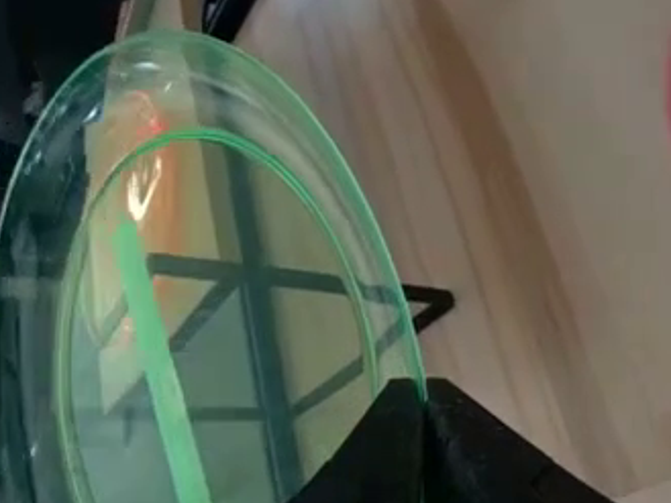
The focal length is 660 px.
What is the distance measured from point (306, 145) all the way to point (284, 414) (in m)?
0.051

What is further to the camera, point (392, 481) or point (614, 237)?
point (614, 237)

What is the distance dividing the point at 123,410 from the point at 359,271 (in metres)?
0.067

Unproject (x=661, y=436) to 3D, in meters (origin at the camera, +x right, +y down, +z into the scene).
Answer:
(0.141, 0.080, 0.271)

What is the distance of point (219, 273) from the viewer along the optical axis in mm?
139

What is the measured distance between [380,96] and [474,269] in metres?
0.162

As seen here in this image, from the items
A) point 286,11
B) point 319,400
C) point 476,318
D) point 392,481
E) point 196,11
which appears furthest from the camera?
point 286,11

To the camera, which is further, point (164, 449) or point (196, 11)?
point (196, 11)

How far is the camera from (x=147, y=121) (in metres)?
0.145

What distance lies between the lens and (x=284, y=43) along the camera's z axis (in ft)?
1.992

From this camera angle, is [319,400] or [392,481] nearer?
[392,481]

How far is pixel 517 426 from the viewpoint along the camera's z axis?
13.24 inches

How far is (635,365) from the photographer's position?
286mm

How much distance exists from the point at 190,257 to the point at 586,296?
22.9 cm

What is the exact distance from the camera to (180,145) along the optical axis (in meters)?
0.141

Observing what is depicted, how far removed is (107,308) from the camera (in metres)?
0.155

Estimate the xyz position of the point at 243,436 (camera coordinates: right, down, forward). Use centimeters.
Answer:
(-1.8, 3.7, 13.0)

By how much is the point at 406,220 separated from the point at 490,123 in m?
0.087

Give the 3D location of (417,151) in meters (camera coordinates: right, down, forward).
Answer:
(0.053, -0.064, 0.432)

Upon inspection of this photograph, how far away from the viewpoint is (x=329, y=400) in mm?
122

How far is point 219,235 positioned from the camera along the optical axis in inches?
5.45

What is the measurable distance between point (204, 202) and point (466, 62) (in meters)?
0.303

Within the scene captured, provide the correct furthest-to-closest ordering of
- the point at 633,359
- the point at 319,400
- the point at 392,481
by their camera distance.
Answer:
the point at 633,359 → the point at 319,400 → the point at 392,481
